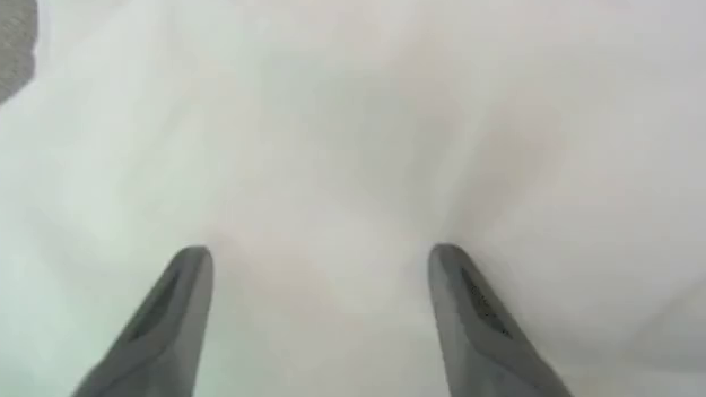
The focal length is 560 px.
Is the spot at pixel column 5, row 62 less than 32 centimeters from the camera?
Yep

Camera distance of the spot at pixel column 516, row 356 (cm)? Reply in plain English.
Somewhere near 8.0 centimeters.

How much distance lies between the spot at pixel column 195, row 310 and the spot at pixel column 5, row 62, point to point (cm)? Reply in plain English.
Looks like 11.0 centimeters.

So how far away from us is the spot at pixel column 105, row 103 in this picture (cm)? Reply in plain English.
It's 12.6 centimeters away.

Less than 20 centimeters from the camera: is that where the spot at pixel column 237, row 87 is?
Yep

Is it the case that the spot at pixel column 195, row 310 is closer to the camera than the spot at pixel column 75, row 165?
Yep

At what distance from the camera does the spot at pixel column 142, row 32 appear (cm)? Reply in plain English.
12.8 centimeters, roughly.

